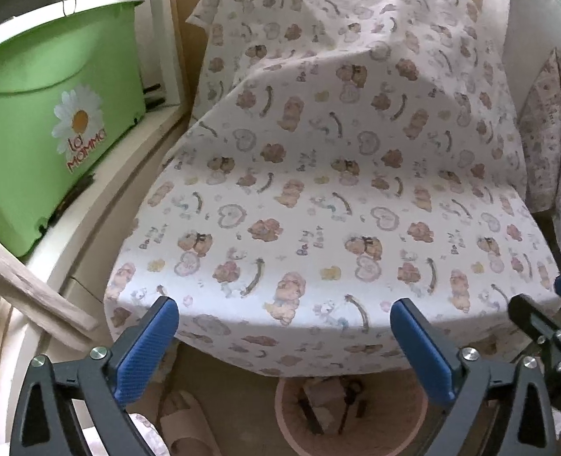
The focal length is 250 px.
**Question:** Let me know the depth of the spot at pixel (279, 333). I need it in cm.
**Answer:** Roughly 19.8 centimeters.

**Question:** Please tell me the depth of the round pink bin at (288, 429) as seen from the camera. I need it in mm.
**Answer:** That's 281 millimeters.

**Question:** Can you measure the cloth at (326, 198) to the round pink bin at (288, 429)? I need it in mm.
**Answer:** Looks like 329 millimeters.

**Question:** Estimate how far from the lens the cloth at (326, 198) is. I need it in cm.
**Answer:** 28.8 centimeters or so.

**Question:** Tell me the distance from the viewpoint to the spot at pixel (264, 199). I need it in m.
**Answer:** The depth is 0.291 meters.

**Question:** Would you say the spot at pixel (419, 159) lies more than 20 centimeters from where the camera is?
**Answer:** Yep

